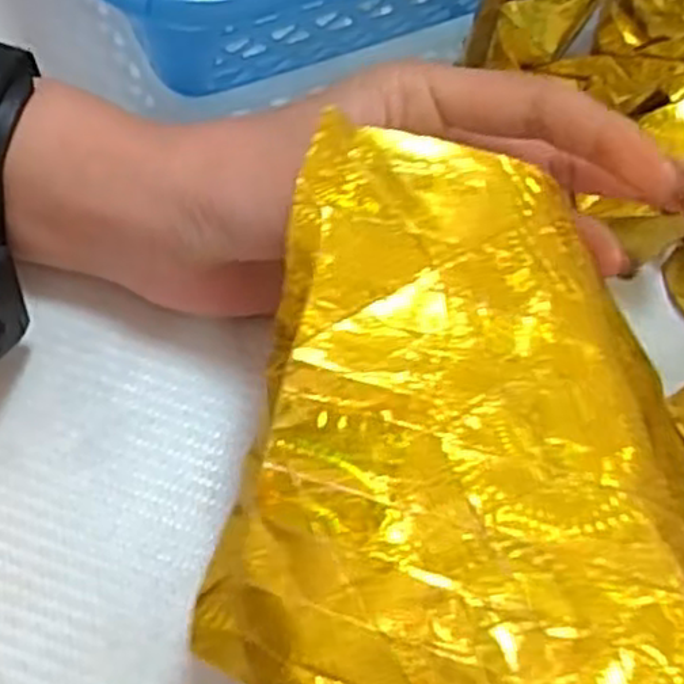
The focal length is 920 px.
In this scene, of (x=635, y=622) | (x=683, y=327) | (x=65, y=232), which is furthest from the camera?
(x=683, y=327)

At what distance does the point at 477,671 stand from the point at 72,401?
5.47 inches

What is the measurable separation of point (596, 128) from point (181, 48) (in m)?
0.13

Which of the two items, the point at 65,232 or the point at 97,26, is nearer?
the point at 65,232

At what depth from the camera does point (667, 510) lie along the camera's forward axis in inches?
8.48

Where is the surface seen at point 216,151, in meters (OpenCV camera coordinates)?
(-0.034, -0.052, 0.242)

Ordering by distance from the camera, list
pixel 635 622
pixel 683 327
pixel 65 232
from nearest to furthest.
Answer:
pixel 635 622, pixel 65 232, pixel 683 327

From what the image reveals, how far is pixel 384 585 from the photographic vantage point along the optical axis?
211 mm

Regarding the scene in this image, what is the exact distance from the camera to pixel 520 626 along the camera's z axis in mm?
209

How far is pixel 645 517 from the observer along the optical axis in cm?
21.2

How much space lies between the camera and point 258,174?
0.776 ft

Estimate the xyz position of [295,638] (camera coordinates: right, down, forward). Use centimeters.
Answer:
(-1.2, 6.4, 21.2)

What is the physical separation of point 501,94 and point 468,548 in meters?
0.12

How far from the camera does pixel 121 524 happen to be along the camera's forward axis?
26.9cm

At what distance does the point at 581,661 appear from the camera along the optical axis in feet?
0.68

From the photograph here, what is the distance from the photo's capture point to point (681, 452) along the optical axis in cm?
24.8

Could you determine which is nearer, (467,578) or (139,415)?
(467,578)

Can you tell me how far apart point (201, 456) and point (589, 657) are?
120 millimetres

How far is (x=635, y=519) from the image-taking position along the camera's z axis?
0.21m

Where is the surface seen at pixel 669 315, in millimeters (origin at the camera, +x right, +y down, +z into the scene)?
(106, -11, 327)

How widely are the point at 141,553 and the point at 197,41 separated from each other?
15.5 centimetres

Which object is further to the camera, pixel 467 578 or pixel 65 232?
pixel 65 232

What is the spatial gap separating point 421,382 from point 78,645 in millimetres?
124
